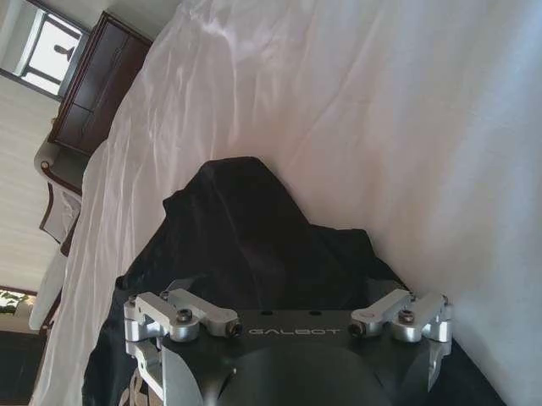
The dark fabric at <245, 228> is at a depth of 289 millimeters.
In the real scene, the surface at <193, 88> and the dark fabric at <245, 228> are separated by 426 millimeters, point to point.
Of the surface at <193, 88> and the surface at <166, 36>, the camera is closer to the surface at <193, 88>.
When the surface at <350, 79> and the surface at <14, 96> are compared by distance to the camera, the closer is the surface at <350, 79>.
